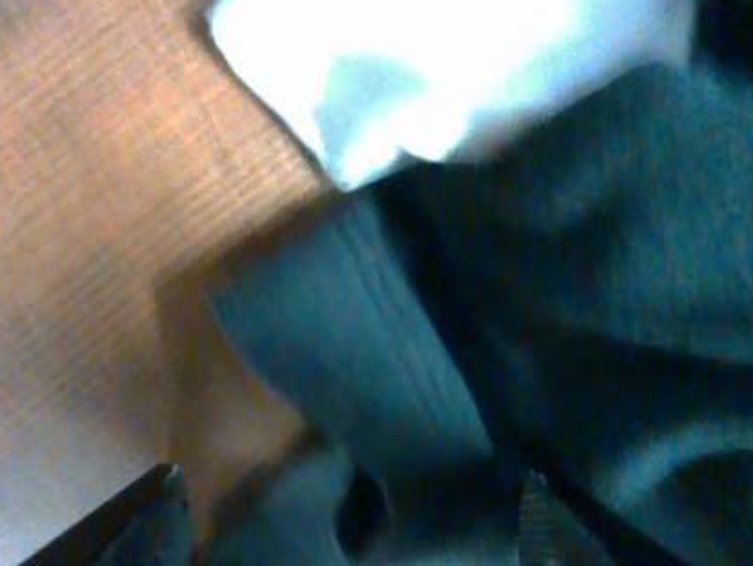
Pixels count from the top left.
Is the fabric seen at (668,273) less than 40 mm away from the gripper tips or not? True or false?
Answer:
False.
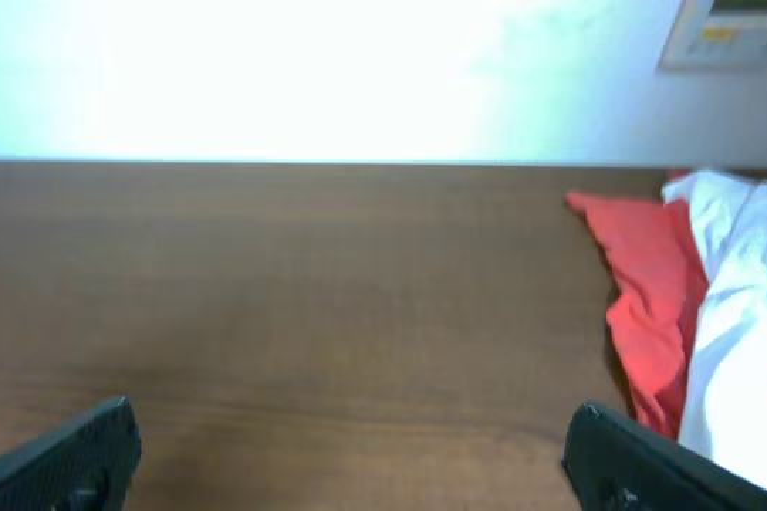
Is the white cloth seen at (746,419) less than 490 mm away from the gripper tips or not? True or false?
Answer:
True.
